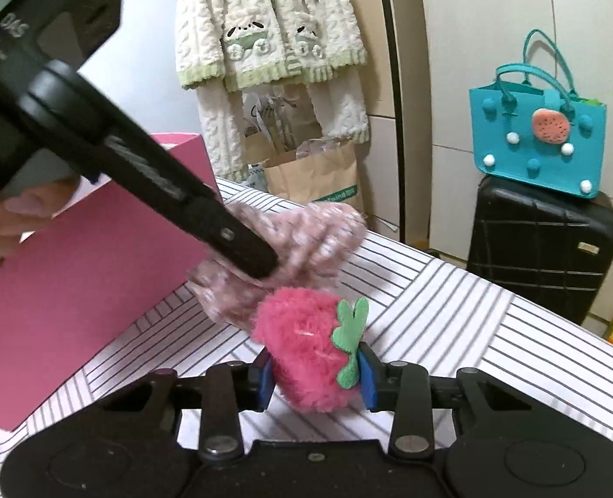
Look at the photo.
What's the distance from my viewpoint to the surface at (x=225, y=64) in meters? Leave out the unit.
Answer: 0.76
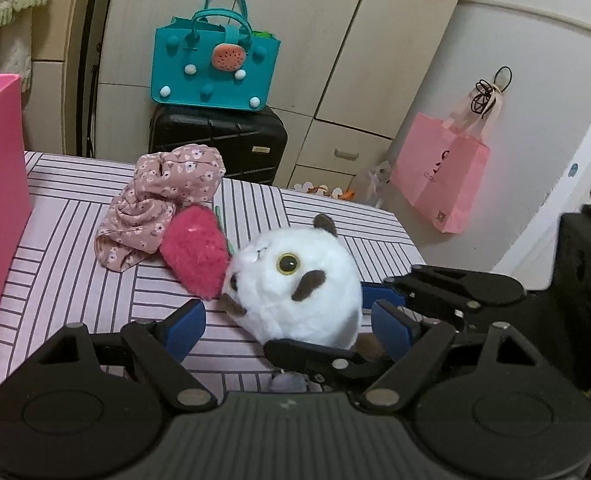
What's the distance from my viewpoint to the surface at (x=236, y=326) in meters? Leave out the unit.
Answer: 0.20
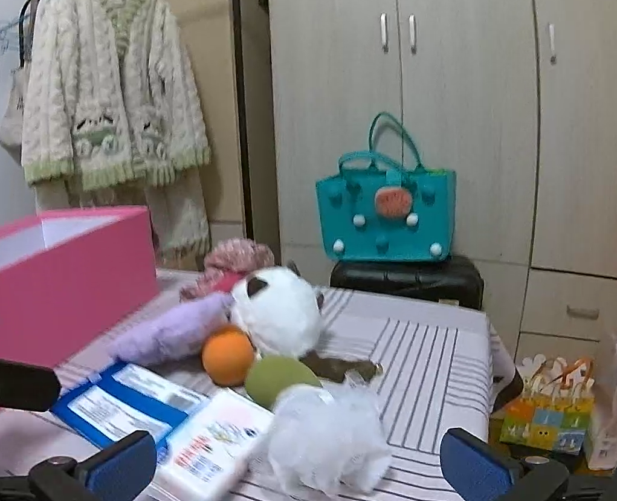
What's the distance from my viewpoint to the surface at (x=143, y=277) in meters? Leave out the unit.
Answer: 0.51
